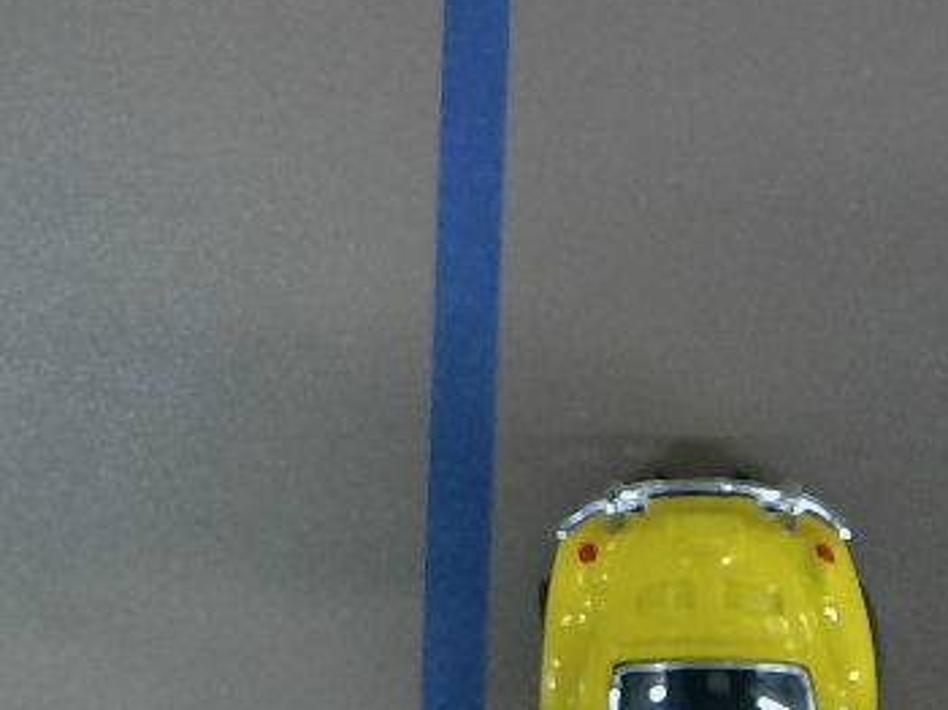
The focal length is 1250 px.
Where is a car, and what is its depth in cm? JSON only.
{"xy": [711, 640], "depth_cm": 16.3}
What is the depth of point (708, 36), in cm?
18.5
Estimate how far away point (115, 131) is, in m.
0.20
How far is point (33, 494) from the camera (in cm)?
20.4
